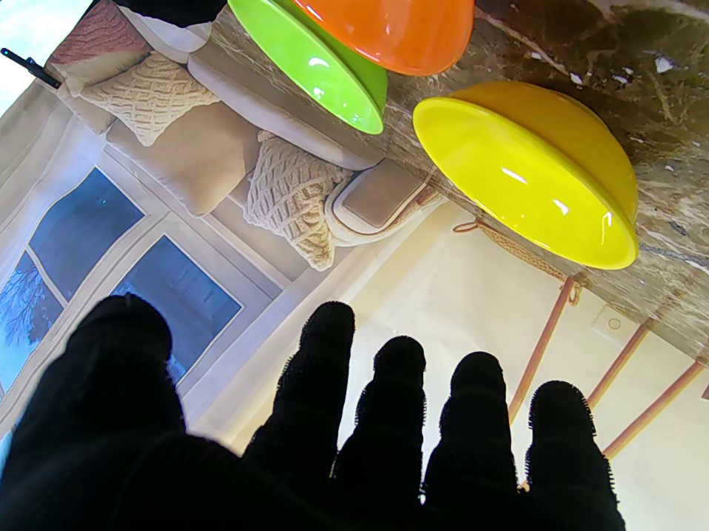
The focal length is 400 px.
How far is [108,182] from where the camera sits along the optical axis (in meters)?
0.760

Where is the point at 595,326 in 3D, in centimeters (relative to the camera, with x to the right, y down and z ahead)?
(30.4, 7.7, 51.1)

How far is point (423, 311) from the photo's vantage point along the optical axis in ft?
1.781

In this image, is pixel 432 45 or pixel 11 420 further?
pixel 11 420

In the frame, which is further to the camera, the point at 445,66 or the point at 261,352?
the point at 261,352

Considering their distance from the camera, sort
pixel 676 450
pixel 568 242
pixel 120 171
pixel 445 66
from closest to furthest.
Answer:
pixel 445 66, pixel 568 242, pixel 676 450, pixel 120 171

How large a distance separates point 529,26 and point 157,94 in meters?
0.811

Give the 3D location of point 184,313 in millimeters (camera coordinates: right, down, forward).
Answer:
(-265, 74, 620)

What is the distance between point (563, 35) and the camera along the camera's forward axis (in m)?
0.181

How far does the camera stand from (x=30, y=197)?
2.603ft

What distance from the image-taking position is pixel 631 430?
465 mm

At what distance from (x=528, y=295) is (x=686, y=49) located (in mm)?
416

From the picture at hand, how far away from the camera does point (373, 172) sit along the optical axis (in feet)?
2.091

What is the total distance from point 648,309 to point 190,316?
59.4 centimetres

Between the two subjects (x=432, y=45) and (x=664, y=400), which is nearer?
(x=432, y=45)

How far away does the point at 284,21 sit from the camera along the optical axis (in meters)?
0.304

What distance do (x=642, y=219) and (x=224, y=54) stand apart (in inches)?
30.53

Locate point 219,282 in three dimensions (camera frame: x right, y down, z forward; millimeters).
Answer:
(-211, 27, 626)

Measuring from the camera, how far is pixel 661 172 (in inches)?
8.54

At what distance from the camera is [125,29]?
0.836 metres

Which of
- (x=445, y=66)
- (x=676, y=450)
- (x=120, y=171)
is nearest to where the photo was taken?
(x=445, y=66)

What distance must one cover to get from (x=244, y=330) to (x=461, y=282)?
317 mm

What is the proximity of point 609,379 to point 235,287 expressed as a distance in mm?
519
